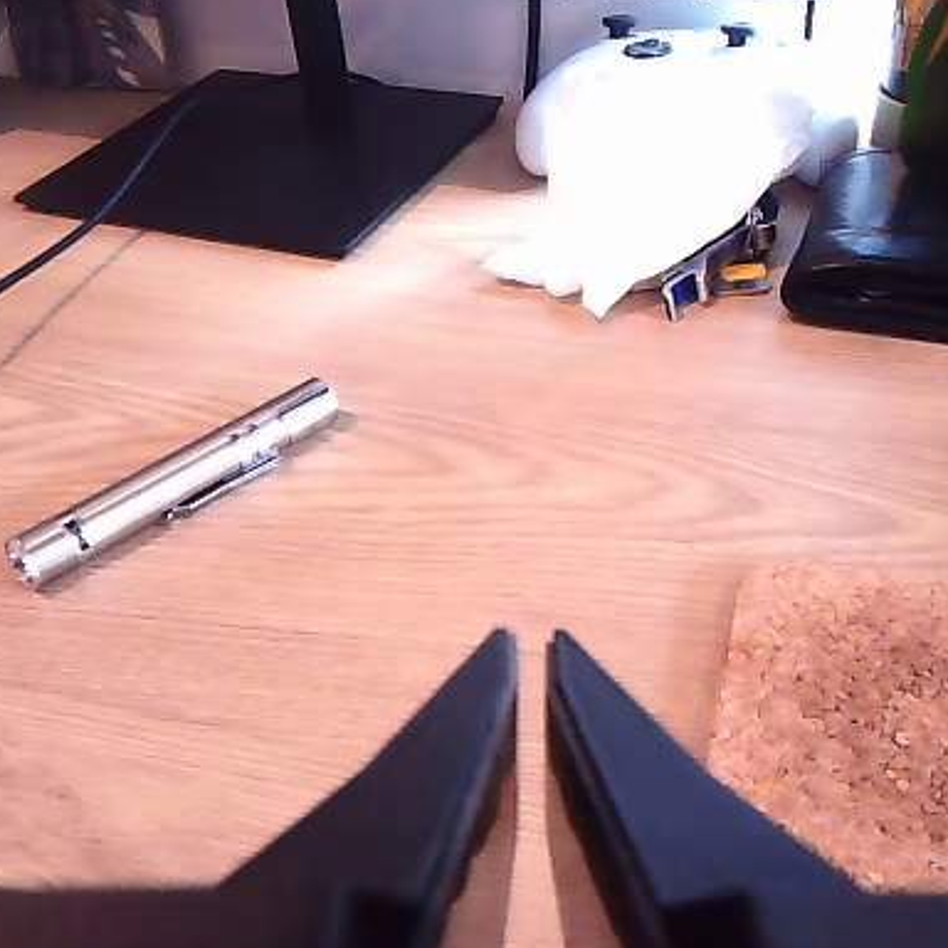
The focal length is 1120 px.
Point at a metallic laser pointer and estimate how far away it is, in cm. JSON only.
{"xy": [171, 485], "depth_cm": 34.5}
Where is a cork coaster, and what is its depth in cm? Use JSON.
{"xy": [934, 722], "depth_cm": 26.4}
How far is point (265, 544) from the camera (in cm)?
33.9
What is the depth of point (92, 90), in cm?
68.2
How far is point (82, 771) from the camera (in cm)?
27.5
